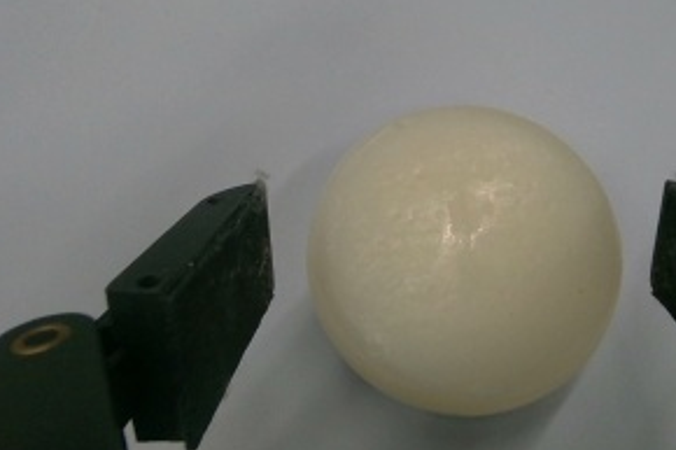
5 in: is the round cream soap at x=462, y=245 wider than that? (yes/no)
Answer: no
